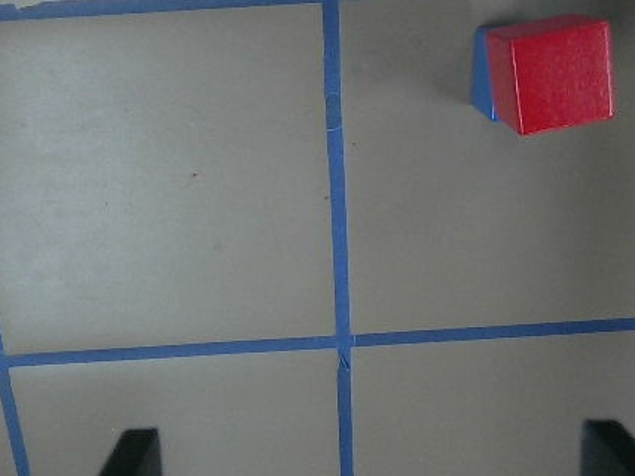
### how much do i slide the jaws over and up or down so they're lined up on the blue block at pixel (482,100)
Reply in plain English.
8.7 centimetres to the right and 8.3 centimetres up, then it's aligned.

### How do I get my jaws over to the small matte red block at pixel (552,64)? Need all three directions. Reply in plain English.
10.4 centimetres to the right, 9.9 centimetres up and 19.3 centimetres forward in the hand's frame.

### how far forward along the gripper's pointing direction is the blue block at pixel (482,100) relative to the finger tips
Reply in plain English.
26.6 centimetres more.

